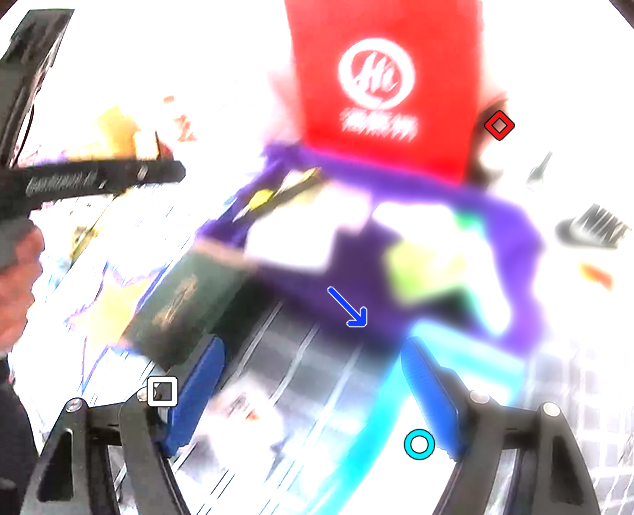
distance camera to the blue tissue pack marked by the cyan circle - 4.8 in
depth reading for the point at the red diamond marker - 10.7 in
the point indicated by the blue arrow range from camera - 8.0 in
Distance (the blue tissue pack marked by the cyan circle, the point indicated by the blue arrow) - 4.0 in
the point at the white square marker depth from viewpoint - 2.5 in
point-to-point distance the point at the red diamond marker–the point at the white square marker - 16.0 in
